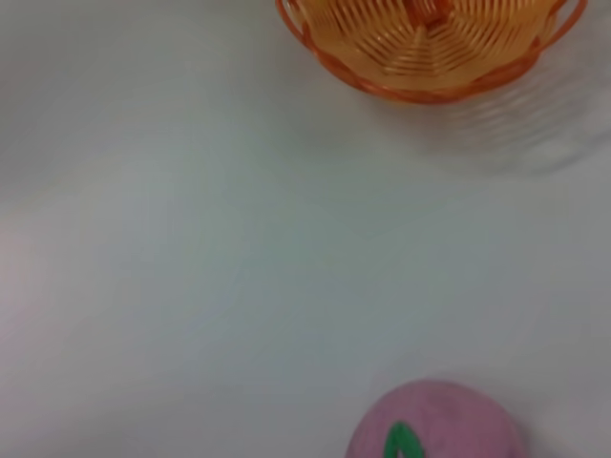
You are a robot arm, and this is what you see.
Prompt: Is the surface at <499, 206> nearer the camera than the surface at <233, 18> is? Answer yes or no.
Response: yes

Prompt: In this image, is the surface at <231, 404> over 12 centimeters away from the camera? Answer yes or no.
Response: yes

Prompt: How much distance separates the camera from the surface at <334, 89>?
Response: 25.6 centimeters

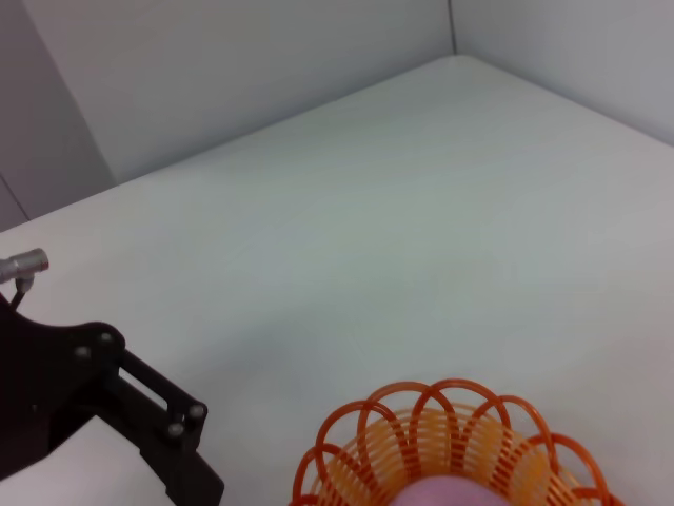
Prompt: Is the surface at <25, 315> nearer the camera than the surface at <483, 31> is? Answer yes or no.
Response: yes

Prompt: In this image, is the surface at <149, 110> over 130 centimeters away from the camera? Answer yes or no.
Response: no

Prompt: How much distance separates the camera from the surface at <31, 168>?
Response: 96.8 centimeters

